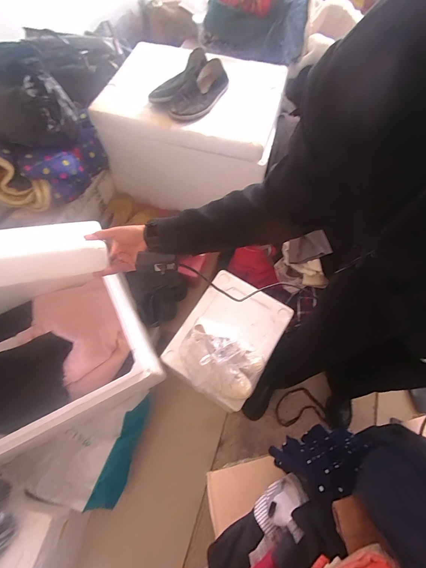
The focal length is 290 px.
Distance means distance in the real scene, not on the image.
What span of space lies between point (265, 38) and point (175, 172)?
2.346 feet

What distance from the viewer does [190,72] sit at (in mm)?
1002

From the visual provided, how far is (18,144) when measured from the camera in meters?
0.839

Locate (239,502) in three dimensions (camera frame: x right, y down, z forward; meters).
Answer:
(0.065, 0.509, 0.665)

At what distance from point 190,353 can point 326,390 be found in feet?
2.302

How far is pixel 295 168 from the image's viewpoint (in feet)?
3.420

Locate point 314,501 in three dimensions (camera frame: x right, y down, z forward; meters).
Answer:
(0.183, 0.389, 0.506)

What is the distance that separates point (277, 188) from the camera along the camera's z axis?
1.065 metres

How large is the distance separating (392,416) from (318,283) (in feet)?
2.142

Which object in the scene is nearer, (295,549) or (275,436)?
(295,549)

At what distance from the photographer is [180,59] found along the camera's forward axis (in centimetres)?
119.0

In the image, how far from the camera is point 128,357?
85.2 centimetres

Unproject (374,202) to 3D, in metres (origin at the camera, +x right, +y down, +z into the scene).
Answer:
(0.614, -0.308, 1.059)

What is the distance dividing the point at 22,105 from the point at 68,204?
0.294m

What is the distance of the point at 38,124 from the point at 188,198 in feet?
1.754

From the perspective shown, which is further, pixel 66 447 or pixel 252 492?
pixel 66 447

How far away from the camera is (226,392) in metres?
0.832

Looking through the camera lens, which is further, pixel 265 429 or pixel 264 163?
pixel 265 429

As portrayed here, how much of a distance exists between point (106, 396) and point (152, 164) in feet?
2.668

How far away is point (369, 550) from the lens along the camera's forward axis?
1.341 ft

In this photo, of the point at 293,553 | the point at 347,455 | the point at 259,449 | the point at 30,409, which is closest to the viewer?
the point at 293,553

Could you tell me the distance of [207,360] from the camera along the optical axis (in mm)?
775

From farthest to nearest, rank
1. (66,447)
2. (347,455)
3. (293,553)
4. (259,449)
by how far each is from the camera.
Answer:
(259,449) > (66,447) > (347,455) > (293,553)
